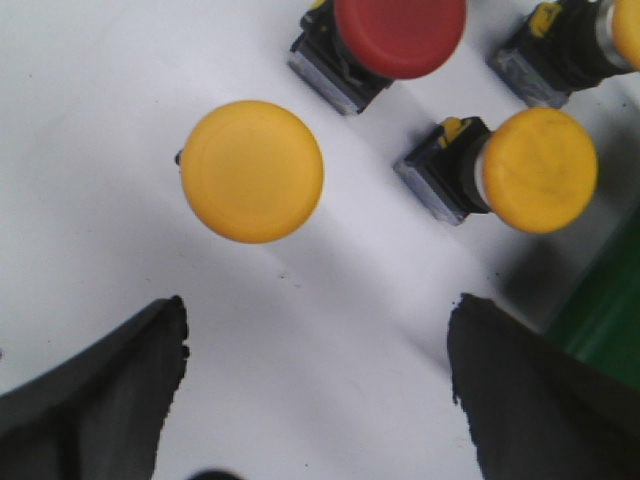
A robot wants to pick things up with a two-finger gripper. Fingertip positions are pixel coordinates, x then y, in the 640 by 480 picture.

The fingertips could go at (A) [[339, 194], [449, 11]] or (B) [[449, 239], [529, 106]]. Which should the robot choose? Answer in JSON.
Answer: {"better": "B", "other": "misses"}

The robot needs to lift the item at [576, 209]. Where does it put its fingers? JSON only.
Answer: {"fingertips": [[486, 87], [490, 255]]}

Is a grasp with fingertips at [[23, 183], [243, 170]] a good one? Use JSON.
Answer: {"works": false, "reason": "finger_hits_object"}

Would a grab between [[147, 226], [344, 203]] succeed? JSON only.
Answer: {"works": true}

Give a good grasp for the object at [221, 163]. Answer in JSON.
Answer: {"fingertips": [[215, 80], [274, 264]]}

